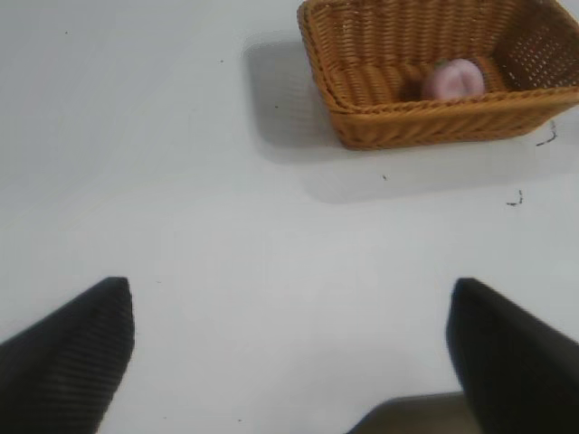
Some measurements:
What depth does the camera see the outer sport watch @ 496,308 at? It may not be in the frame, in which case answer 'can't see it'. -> can't see it
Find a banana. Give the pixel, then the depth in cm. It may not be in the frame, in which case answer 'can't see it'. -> can't see it
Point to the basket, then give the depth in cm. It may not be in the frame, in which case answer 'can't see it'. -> 425,117, 37.6cm
